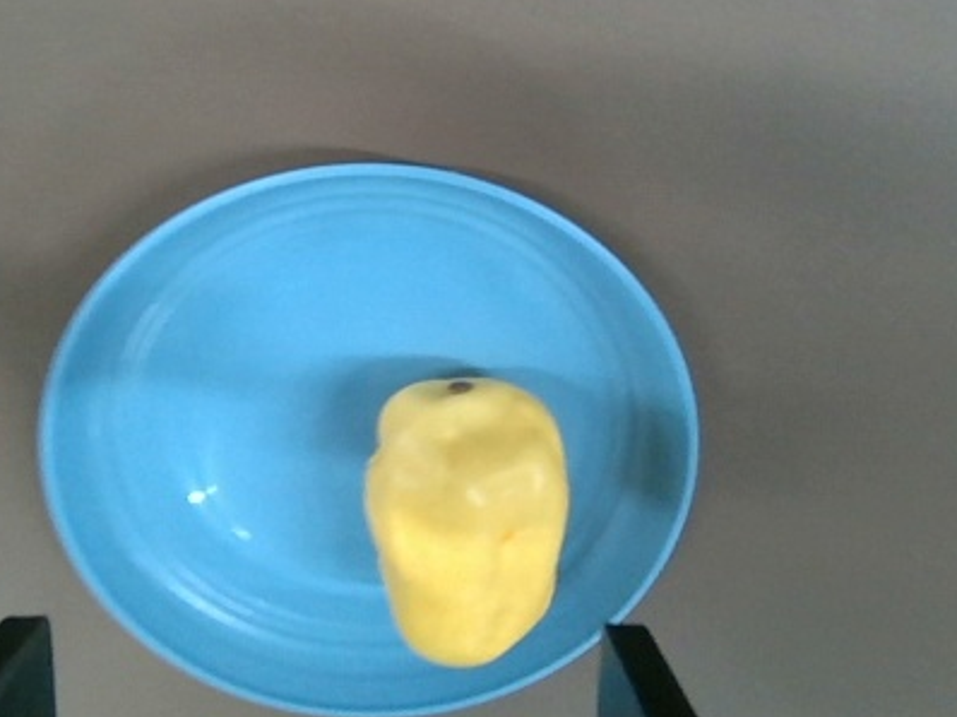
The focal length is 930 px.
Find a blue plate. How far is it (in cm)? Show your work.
Location: (232, 359)
Opposite edges: (42, 441), (696, 441)
Span in the image = 696 - 42 = 654 px
True span: about 19.6 cm
Depth = focal length * true span / span in the image = 930 * 19.6 / 654 = 27.9 cm
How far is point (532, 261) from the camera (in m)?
0.270
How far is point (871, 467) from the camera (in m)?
0.311
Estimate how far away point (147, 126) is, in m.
0.261
